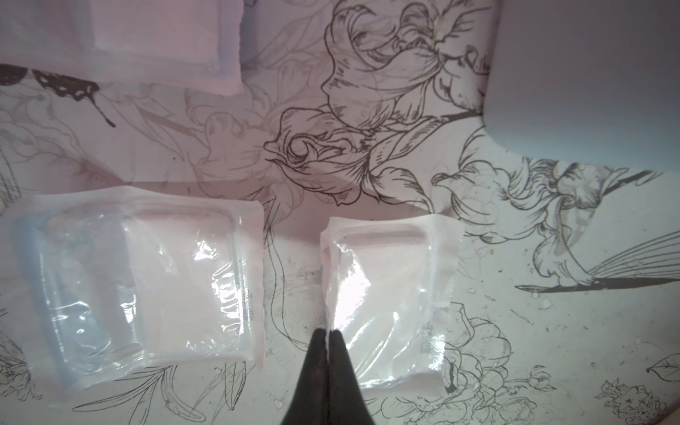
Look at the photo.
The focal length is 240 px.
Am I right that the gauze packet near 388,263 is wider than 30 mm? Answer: yes
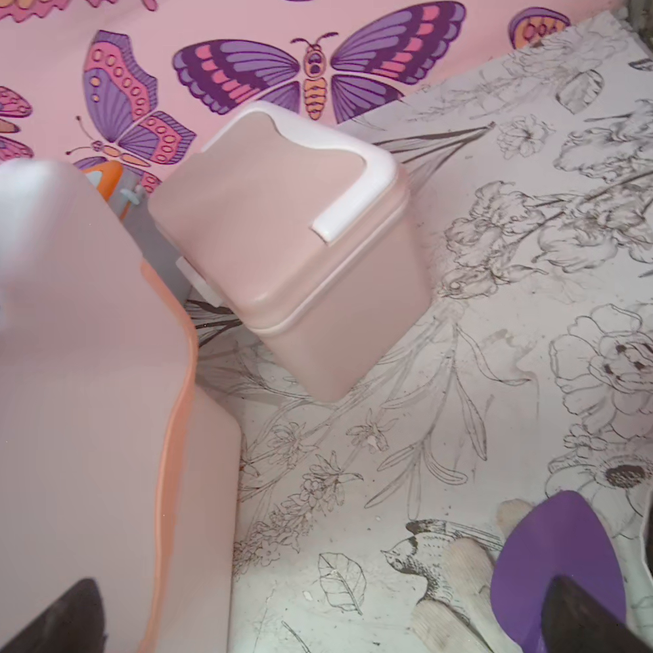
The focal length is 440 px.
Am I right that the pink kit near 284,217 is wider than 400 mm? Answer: no
